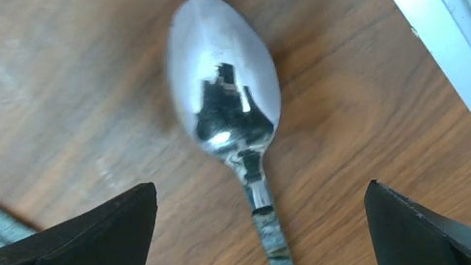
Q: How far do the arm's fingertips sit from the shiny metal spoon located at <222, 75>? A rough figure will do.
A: 5 centimeters
